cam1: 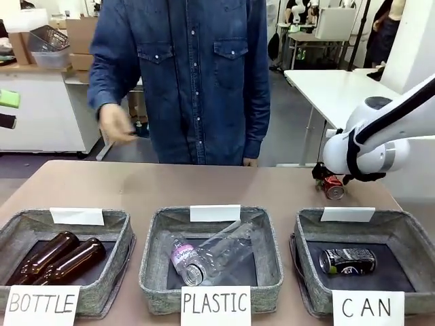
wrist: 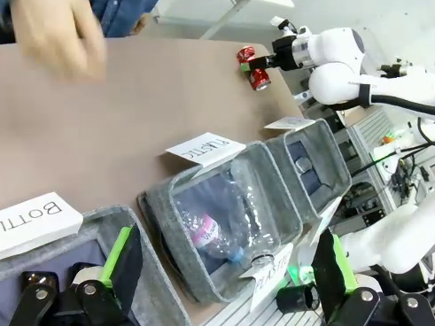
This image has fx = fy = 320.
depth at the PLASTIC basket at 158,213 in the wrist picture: 0.511 m
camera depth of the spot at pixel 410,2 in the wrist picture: 2.369 m
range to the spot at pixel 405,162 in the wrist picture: 2.277 m
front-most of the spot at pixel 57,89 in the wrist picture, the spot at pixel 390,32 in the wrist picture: The spot at pixel 57,89 in the wrist picture
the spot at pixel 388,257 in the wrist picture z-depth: 0.742 m
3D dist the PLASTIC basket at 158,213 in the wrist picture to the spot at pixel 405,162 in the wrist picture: 2.384 m
